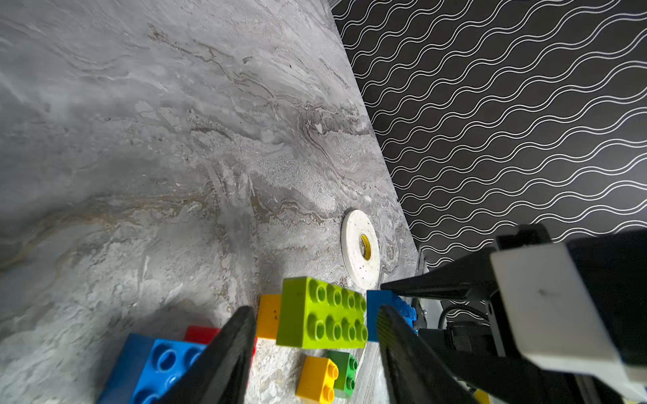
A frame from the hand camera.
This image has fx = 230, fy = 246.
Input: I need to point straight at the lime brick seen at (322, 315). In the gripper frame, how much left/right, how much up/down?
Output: right 0.1 in and down 1.0 in
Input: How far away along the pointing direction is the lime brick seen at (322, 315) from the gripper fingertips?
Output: 0.8 in
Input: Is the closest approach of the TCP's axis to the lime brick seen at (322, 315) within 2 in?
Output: yes
